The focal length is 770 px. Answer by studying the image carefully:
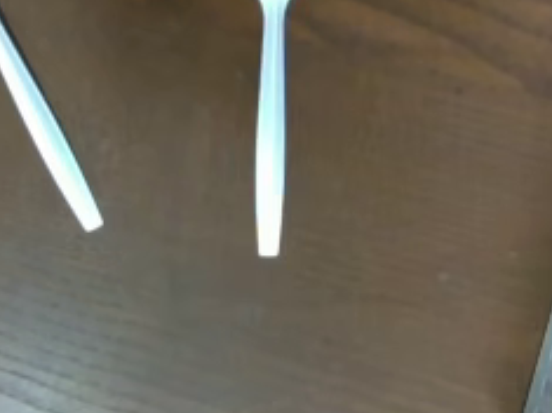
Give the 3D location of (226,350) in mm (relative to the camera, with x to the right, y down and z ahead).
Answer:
(-21, 60, 319)

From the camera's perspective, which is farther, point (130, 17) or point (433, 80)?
point (433, 80)

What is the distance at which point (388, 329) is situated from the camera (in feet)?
1.087

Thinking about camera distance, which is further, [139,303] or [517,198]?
[517,198]

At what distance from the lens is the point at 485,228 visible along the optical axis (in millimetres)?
338

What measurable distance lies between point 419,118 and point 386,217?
0.043 metres

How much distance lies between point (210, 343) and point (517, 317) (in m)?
0.129

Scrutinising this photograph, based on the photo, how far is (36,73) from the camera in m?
0.303

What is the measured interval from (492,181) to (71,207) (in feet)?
0.572

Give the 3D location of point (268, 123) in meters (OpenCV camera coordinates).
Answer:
(-0.004, -0.034, 0.320)

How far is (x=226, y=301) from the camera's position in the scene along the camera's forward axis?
31.9cm

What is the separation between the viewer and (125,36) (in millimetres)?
309

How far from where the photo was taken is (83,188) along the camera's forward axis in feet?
1.006

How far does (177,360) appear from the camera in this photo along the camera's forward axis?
1.034 feet

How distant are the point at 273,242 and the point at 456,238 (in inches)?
3.00

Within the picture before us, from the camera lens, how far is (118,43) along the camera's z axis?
30.9cm

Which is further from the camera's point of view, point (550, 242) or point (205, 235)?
point (550, 242)

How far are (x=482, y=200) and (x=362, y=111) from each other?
0.204 ft

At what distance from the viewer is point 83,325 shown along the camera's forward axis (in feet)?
1.010

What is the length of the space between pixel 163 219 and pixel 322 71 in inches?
3.52

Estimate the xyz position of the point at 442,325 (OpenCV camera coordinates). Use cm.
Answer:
(6.7, 5.0, 33.5)
